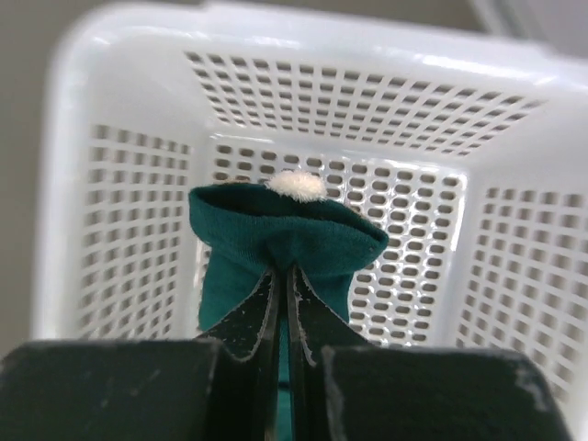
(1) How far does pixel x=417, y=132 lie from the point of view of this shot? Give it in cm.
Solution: 21.2 centimeters
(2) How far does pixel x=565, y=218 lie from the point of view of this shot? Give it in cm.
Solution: 18.4 centimeters
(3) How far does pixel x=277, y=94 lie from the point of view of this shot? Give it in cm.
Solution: 18.8 centimeters
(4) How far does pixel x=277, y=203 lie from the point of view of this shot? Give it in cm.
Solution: 14.2 centimeters
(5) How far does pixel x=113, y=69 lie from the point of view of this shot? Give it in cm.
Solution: 16.4 centimeters
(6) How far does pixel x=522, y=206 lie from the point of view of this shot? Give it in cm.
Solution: 20.5 centimeters
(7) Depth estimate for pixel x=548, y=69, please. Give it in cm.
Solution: 15.3 centimeters
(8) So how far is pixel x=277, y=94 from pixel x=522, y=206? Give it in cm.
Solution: 15.2 centimeters
